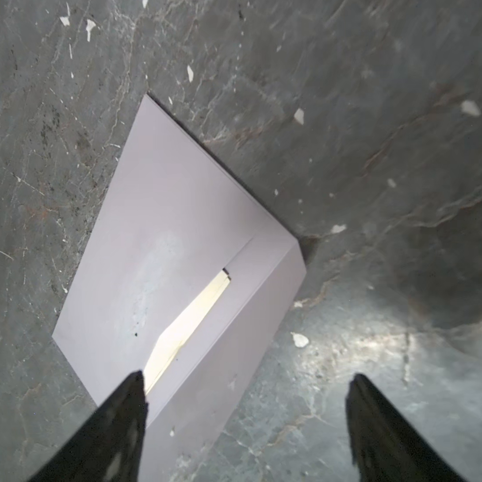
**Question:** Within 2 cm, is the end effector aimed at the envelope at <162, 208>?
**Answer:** no

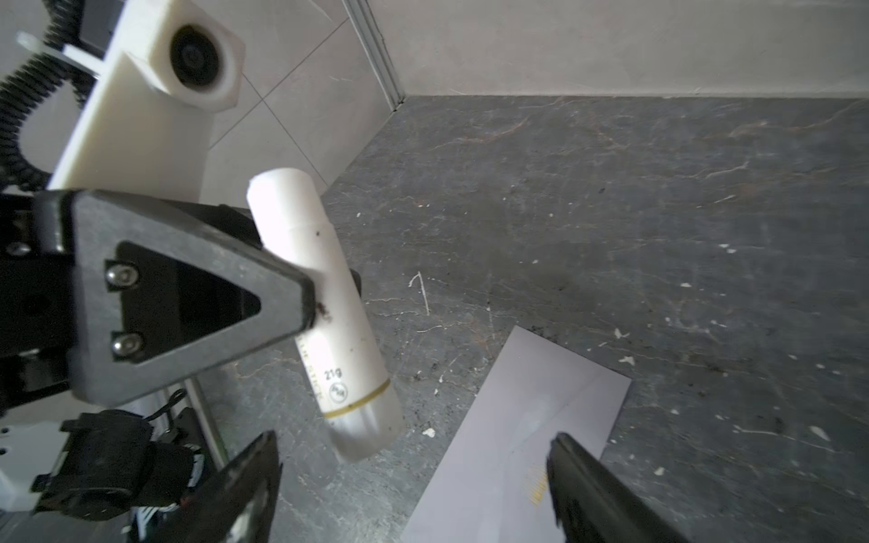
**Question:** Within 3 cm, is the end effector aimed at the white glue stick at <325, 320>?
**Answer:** no

